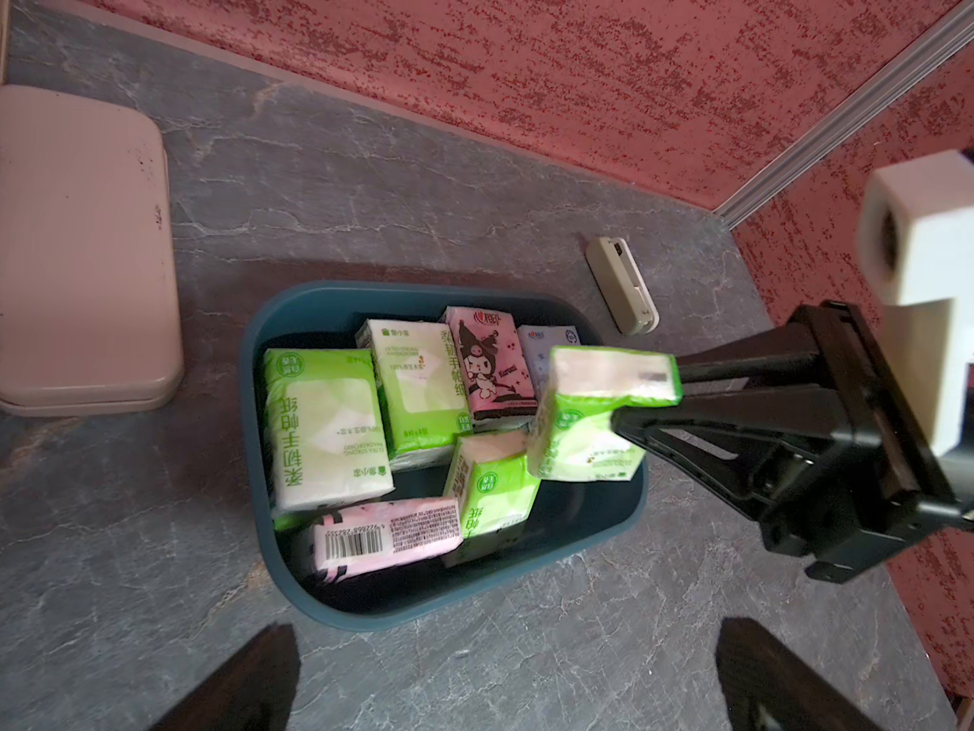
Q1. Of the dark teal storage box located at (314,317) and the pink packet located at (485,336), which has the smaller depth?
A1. The dark teal storage box

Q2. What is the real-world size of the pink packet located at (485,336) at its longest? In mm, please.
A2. 71mm

